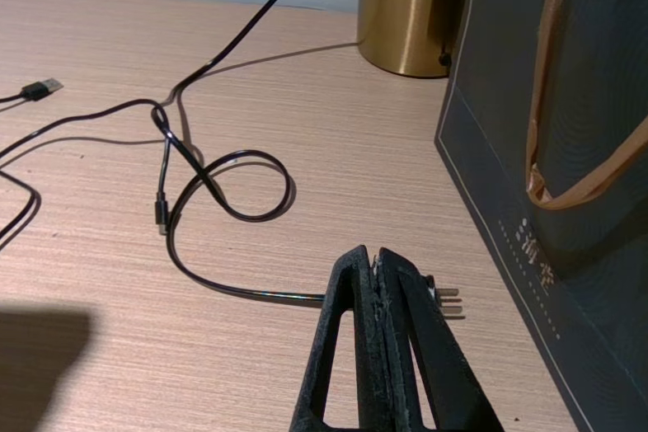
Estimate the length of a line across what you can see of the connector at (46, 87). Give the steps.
Real size ≈ 3.4 cm
Opposite edges: (22, 96), (61, 83)
Apparent size = √((61 − 22)² + (96 − 83)²) = 41 px
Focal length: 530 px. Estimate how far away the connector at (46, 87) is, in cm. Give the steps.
Depth = focal length × real size ÷ apparent size = 530 × 3.4 ÷ 41 = 44.0 cm
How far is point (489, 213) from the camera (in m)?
0.373
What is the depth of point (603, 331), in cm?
26.8
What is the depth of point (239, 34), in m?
0.534
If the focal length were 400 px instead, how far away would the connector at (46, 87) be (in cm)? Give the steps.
Depth = focal length × real size ÷ apparent size = 400 × 3.4 ÷ 41 = 33.2 cm
